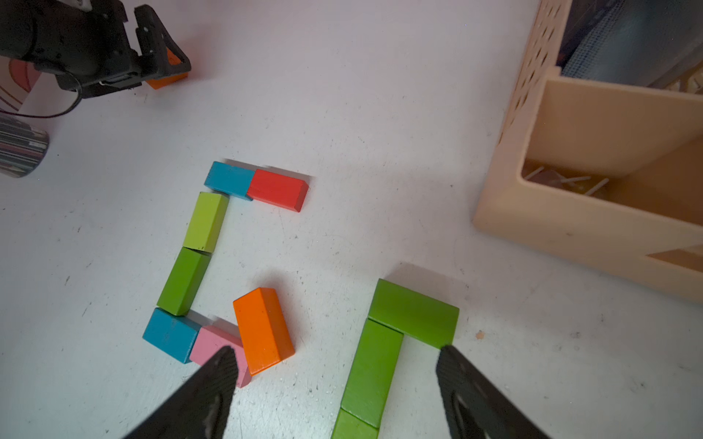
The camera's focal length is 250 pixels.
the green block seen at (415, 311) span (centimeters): 6.0
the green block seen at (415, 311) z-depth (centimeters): 18.1
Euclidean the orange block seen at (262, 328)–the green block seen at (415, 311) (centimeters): 12.4
